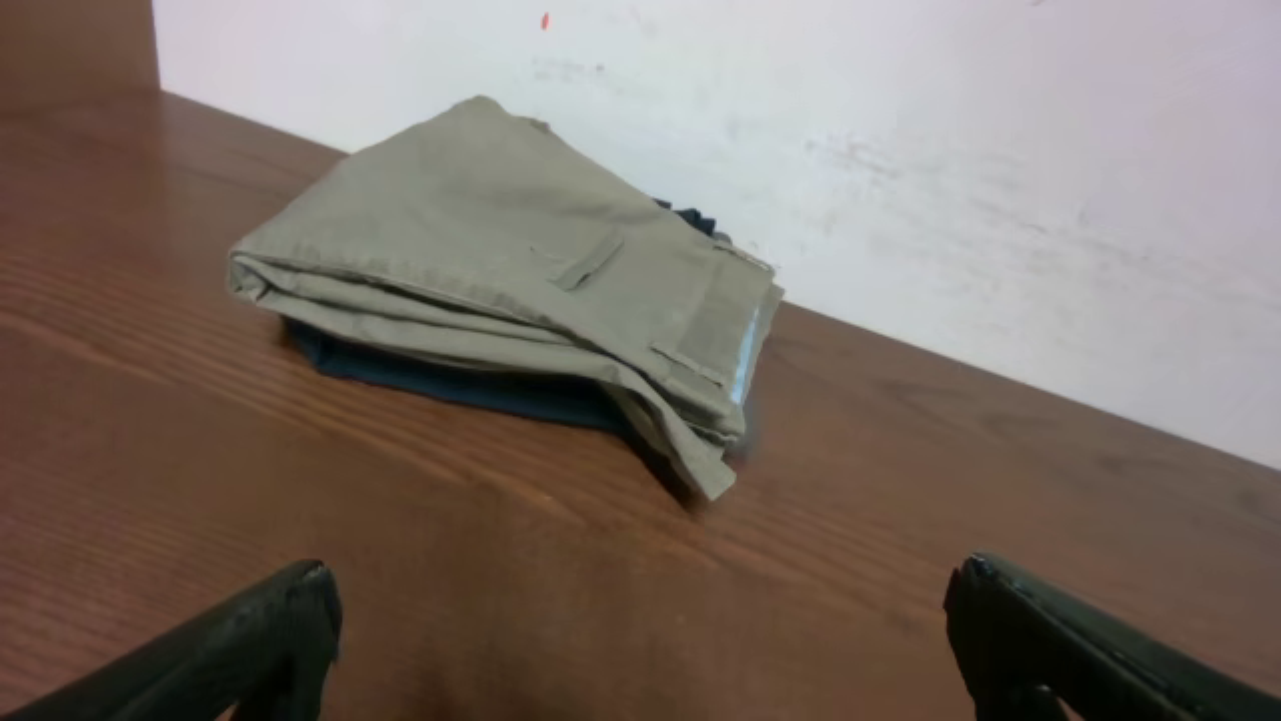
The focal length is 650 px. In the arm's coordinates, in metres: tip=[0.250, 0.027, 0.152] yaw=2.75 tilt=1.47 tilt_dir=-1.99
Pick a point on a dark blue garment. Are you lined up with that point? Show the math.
Dark blue garment: at (557, 399)
Going straight down, the gripper lands: below the image
Offset right in the image ≈ -0.006 m
Offset up in the image ≈ 0.246 m
Image right, in the arm's axes = (cos(yaw), sin(yaw)) = (cos(2.75), sin(2.75)) = (-0.924, 0.382)
Image up, in the arm's axes = (-sin(yaw), cos(yaw)) = (-0.382, -0.924)
Move = offset right * image right + offset up * image up = -0.006 * (-0.924, 0.382) + 0.246 * (-0.382, -0.924) = (-0.088, -0.230) m
Goal = tip + move = (0.250, 0.027) + (-0.088, -0.230) = (0.162, -0.203) m
Length of the move = sqrt((-0.088)^2 + (-0.230)^2) = 0.246 m
Lined up (within 0.02 m)? 0.246 >= 0.02, so no
